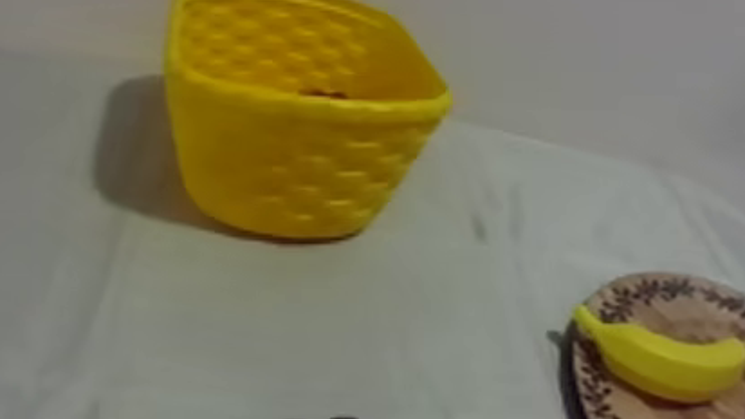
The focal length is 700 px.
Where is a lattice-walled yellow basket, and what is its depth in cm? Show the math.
Position in the image: (307, 143)
Edge pixels: (168, 92), (426, 135)
Apparent size = √((426 − 168)² + (135 − 92)²) = 262 px
Actual size ≈ 16.6 cm
Distance from the camera = focal length × actual size / apparent size = 700 × 16.6 / 262 = 44.4 cm
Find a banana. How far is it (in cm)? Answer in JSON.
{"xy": [677, 371], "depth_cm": 39.9}
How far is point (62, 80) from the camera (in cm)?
60.8
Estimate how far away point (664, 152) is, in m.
0.705
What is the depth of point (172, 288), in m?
0.422
